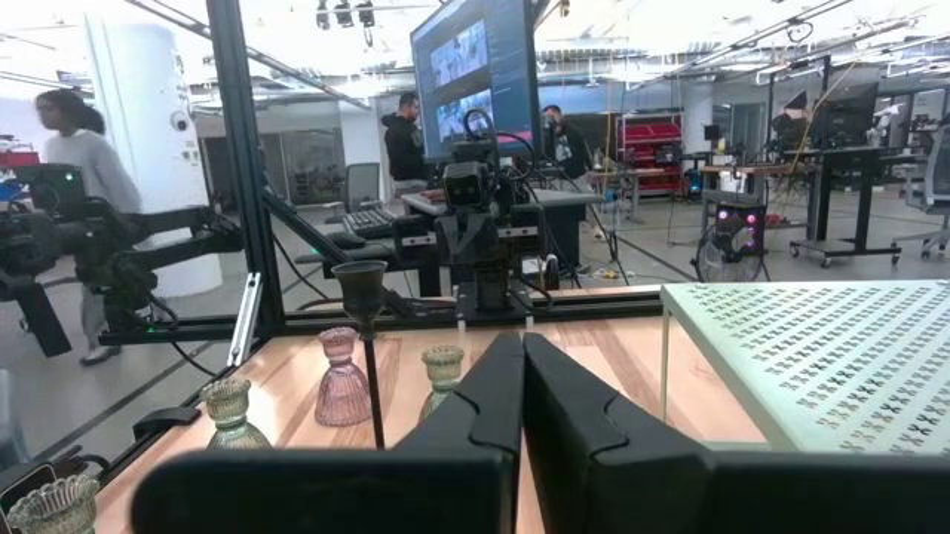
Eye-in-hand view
end effector lateral offset to the black holder seen at column 358, row 275 ... Left 7.7 cm.
the black holder seen at column 358, row 275 range from camera ... 26.7 cm.
